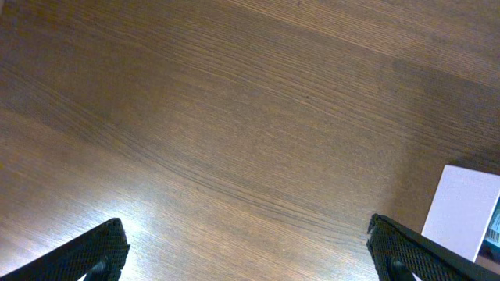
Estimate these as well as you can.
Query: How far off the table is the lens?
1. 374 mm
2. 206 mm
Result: 1
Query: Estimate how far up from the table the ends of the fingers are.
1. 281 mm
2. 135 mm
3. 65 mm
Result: 1
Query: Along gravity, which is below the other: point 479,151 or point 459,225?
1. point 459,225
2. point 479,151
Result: 2
